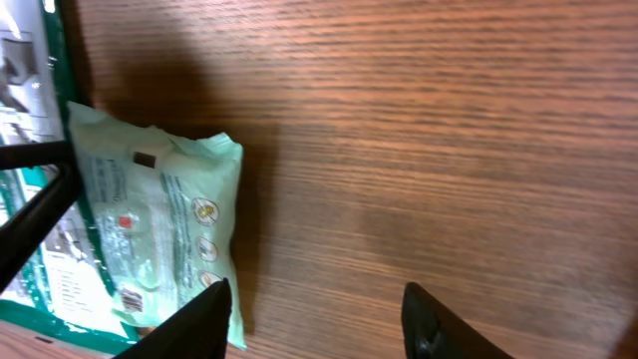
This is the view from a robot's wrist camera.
Horizontally, the packet located at <160, 178> is offset from the gripper to the left.
In the gripper's forward direction, the gap from the tips to the packet located at <160, 178> measures 2in.
